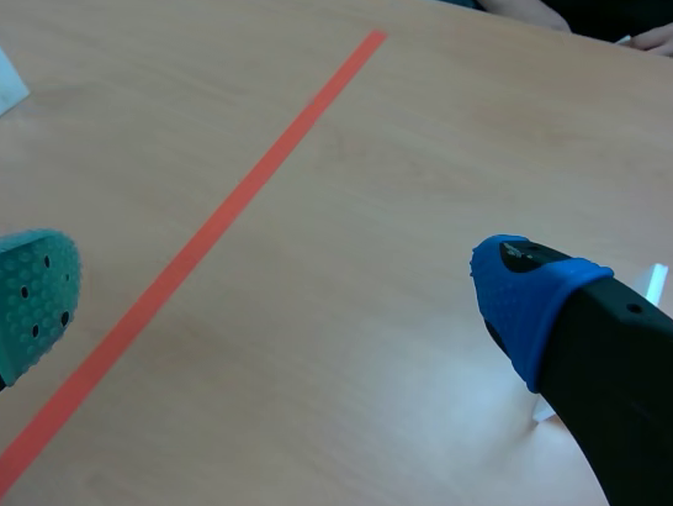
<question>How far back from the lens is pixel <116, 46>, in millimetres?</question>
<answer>571 mm</answer>
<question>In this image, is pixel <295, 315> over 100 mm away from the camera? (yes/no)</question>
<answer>Yes</answer>
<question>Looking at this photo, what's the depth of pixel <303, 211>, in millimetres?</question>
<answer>422 mm</answer>
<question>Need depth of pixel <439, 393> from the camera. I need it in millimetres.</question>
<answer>330 mm</answer>
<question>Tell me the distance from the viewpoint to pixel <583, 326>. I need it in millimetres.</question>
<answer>82 mm</answer>
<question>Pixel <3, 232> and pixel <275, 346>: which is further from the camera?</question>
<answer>Pixel <3, 232></answer>
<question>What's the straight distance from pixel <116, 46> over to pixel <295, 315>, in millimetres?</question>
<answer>434 mm</answer>
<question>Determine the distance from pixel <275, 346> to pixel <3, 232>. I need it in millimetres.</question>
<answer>267 mm</answer>
